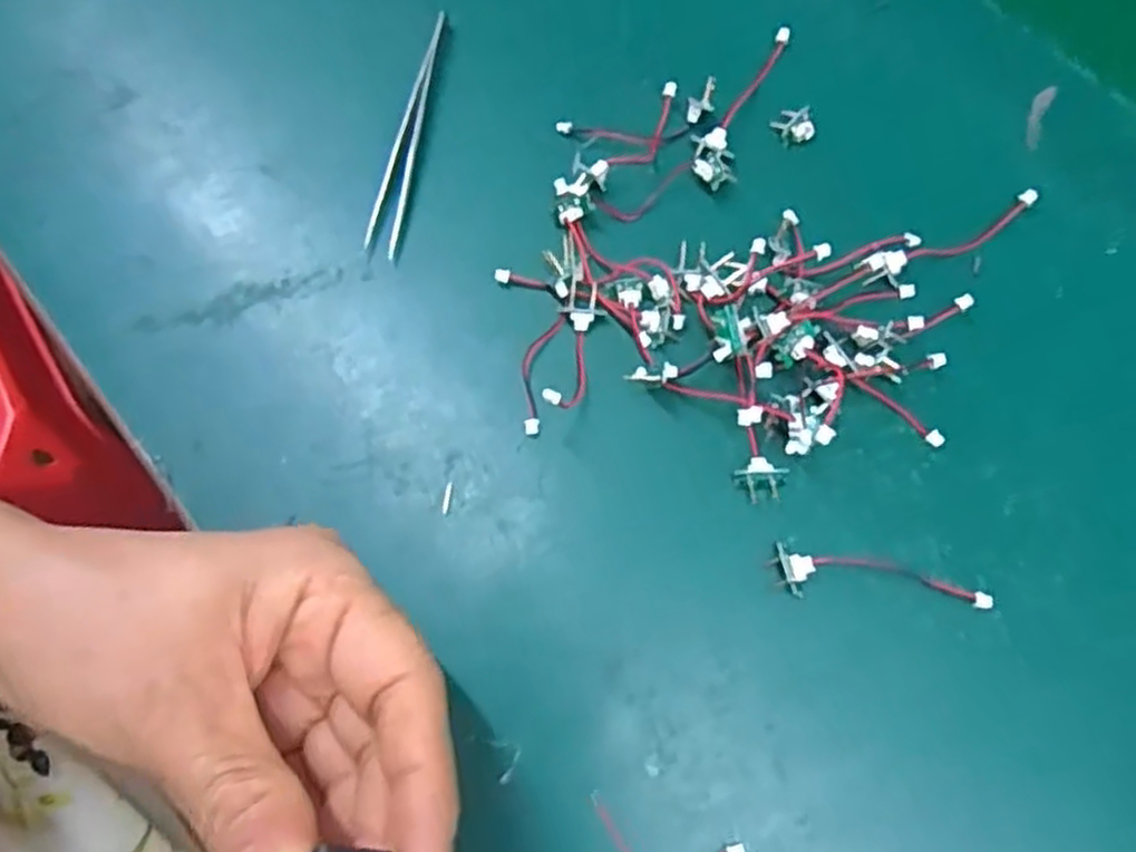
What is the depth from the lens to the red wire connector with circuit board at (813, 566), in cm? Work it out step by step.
Opposite edges: (774, 568), (989, 593)
Physical size across the line of sight ≈ 6.5 cm
Size in the image = √((989 − 774)² + (593 − 568)²) = 216 px
Focal length ≈ 870 px
Distance = focal length × physical size / size in the image = 870 × 6.5 / 216 = 26.2 cm
